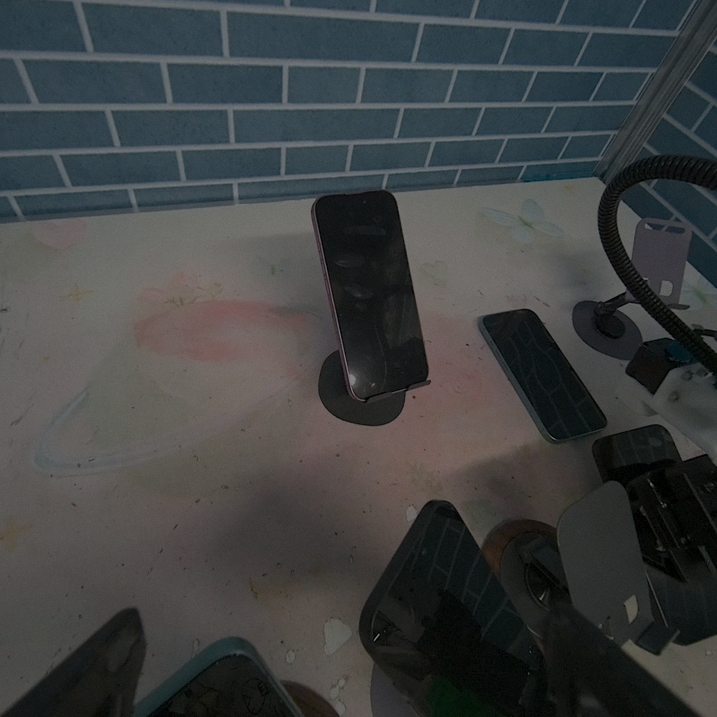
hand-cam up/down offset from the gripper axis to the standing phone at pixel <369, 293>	up by 0.8 centimetres
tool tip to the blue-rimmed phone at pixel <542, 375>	38.6 centimetres
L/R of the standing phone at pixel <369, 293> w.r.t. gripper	right
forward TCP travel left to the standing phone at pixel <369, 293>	24.9 centimetres
